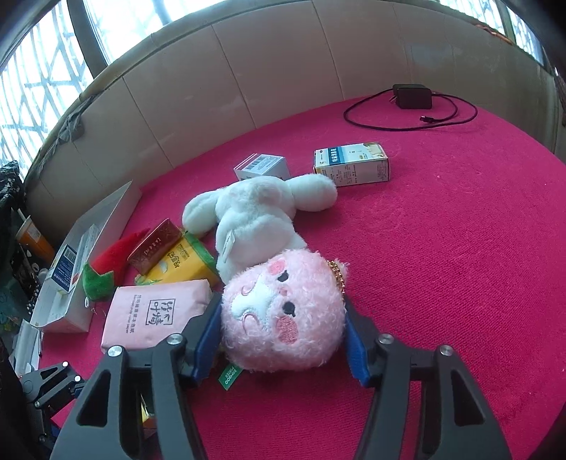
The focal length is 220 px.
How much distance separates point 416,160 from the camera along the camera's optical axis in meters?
0.187

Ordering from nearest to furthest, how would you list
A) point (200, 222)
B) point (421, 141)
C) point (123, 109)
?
point (200, 222) → point (421, 141) → point (123, 109)

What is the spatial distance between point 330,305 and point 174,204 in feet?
0.916

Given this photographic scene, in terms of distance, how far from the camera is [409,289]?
11.3cm

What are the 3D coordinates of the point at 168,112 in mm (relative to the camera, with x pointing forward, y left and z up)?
(333, 218, 246)

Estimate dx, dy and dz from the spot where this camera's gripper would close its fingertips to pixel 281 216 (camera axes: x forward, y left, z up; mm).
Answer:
(4, 0, 50)

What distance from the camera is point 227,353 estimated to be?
93 mm

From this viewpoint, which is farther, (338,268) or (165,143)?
(165,143)

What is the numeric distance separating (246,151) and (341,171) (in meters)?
0.198

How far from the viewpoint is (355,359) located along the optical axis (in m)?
0.075

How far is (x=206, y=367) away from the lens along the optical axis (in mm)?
72

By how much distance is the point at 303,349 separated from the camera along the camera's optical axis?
81mm

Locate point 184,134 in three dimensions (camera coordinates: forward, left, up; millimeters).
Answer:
(373, 192, 210)

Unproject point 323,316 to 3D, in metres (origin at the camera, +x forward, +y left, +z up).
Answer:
(0.085, -0.018, -0.032)

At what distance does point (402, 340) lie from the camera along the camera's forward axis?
96 mm

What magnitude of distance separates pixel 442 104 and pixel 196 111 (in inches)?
18.92

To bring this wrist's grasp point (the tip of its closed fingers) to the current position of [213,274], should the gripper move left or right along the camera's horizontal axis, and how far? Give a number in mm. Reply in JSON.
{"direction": "left", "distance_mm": 49}

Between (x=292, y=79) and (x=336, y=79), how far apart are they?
0.305 ft

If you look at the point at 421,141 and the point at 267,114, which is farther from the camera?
the point at 267,114

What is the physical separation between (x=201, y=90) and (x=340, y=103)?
0.910 feet

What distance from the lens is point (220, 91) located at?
33.1 cm

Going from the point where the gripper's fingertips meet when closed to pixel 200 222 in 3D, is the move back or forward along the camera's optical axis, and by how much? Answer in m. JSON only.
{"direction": "forward", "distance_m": 0.036}

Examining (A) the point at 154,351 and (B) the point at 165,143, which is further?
(B) the point at 165,143

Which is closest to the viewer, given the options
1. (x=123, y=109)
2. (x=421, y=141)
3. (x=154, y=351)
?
(x=154, y=351)

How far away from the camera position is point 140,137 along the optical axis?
34.8 cm

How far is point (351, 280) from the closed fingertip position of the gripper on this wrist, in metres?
0.046

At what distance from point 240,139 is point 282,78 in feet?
0.490
